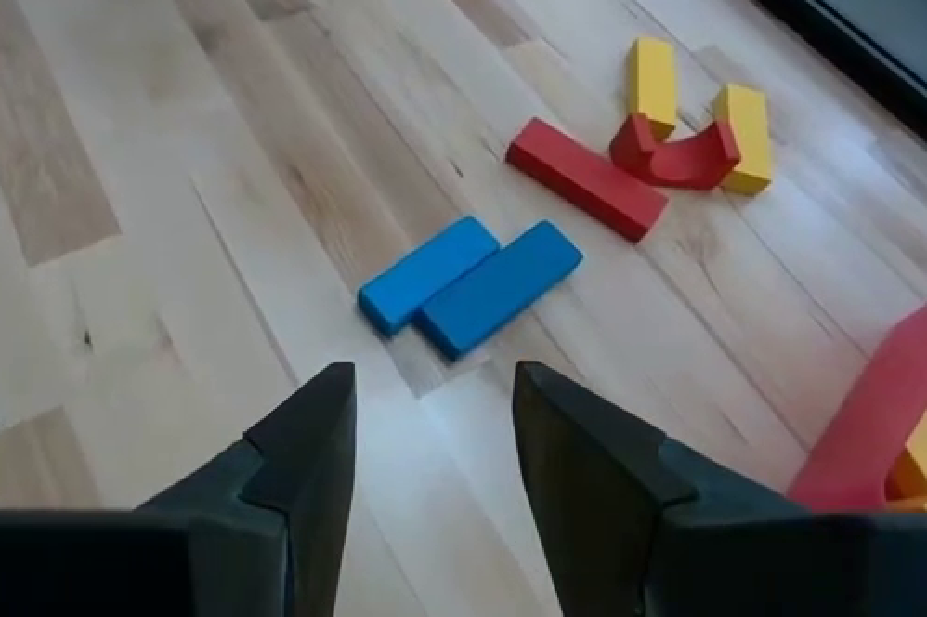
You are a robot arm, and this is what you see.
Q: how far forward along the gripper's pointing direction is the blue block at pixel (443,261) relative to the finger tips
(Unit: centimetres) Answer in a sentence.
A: The axial distance from the jaws to the blue block at pixel (443,261) is 19.1 centimetres.
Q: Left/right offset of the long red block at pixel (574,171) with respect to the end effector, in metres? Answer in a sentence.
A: The lateral offset of the long red block at pixel (574,171) from the gripper fingertips is 0.101 metres to the right.
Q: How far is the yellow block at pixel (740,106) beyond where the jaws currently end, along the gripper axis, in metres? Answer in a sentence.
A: The forward offset of the yellow block at pixel (740,106) from the gripper's fingertips along the gripper's axis is 0.299 metres.
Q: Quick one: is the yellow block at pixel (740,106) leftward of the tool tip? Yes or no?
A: no
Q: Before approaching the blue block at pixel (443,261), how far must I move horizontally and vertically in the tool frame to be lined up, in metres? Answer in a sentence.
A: The alignment correction needed for the blue block at pixel (443,261) in the gripper's frame is 0.022 metres to the right and 0.039 metres down.
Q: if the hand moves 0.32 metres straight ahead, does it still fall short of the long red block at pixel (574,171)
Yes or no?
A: no
